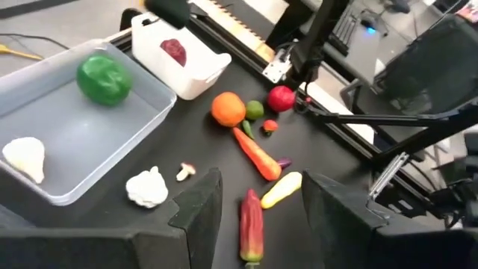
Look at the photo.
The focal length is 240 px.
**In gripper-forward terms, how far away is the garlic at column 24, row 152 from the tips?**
20.3 centimeters.

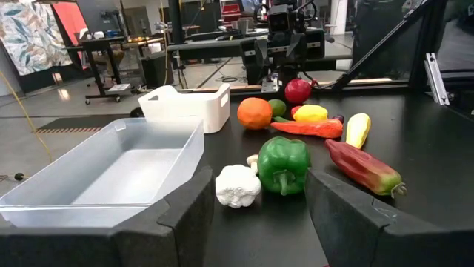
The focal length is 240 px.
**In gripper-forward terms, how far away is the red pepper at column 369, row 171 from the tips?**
18.9 centimeters.

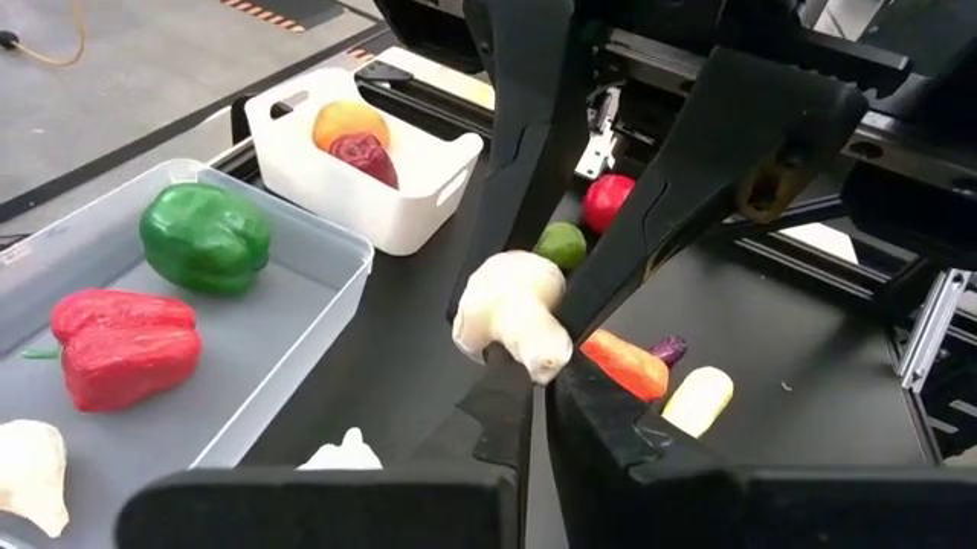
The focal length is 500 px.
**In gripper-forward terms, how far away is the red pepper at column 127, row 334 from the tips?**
16.8 centimeters.

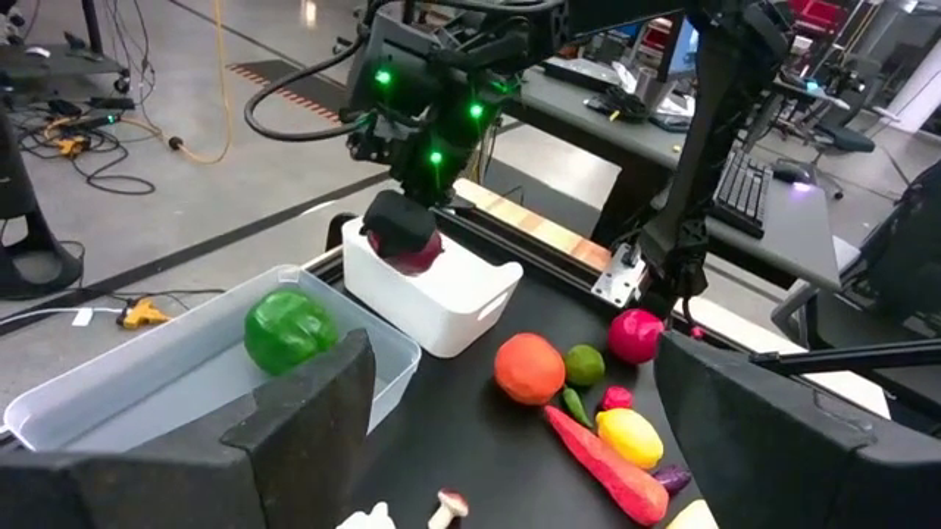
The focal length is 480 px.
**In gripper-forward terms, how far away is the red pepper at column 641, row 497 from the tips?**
23.9 centimeters.

